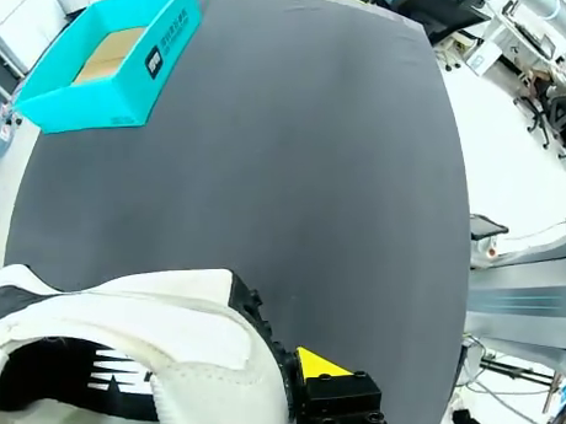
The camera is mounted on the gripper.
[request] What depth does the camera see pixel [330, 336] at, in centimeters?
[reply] about 35.6 cm
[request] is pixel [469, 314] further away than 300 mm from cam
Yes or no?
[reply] yes
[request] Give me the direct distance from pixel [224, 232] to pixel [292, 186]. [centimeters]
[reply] about 12.8 cm
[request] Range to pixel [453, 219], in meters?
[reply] about 0.437 m
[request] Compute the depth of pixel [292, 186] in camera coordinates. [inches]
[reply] about 16.3 in
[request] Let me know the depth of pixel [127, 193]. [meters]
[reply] about 0.381 m
